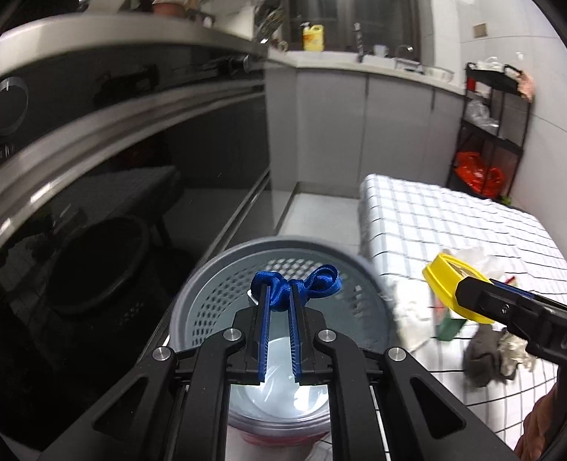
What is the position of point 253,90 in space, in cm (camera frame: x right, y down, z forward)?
(-7.7, -37.3, 51.9)

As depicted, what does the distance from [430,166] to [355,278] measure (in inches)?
43.54

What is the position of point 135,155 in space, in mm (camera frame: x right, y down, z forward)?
(-178, -91, 221)

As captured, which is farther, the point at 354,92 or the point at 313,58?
the point at 313,58

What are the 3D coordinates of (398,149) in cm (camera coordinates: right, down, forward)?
(61.1, -42.8, 104.0)

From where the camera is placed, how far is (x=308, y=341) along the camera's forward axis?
3.01 inches

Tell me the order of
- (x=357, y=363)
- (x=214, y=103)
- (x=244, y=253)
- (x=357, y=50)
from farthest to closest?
(x=357, y=50), (x=214, y=103), (x=244, y=253), (x=357, y=363)

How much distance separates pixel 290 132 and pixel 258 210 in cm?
49.5

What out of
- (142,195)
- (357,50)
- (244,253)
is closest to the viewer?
(142,195)

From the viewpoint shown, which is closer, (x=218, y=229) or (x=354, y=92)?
(x=218, y=229)

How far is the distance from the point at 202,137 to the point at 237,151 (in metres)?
0.146

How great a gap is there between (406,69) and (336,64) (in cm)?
71.6

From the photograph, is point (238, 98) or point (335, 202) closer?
point (238, 98)

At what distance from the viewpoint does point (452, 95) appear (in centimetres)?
75.9

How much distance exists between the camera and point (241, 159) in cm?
52.8

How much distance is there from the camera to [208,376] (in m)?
0.055

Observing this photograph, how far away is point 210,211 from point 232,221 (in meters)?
0.107

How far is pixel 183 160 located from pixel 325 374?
34.3 centimetres

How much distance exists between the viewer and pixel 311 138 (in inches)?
44.92

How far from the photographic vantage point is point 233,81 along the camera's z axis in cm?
40.5

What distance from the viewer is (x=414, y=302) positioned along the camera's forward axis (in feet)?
0.734

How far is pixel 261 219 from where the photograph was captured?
757 millimetres

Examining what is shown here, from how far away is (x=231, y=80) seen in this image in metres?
0.395
